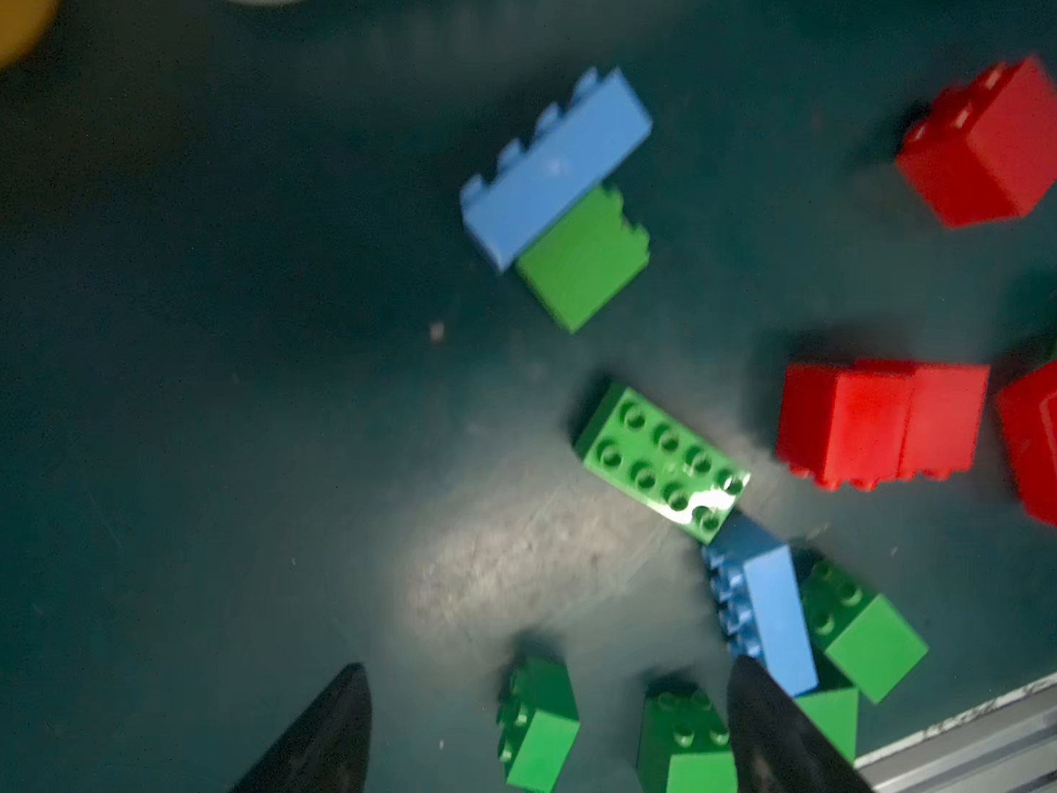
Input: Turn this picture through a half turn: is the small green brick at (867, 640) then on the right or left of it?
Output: left
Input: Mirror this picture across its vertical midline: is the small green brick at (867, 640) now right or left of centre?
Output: left
